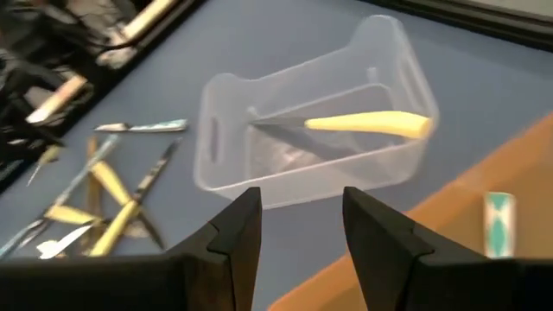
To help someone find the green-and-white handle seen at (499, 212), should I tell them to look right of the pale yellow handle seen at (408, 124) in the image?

yes

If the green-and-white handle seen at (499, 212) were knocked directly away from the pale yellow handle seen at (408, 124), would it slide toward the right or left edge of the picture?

right

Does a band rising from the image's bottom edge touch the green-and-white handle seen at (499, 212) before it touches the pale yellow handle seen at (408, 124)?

yes

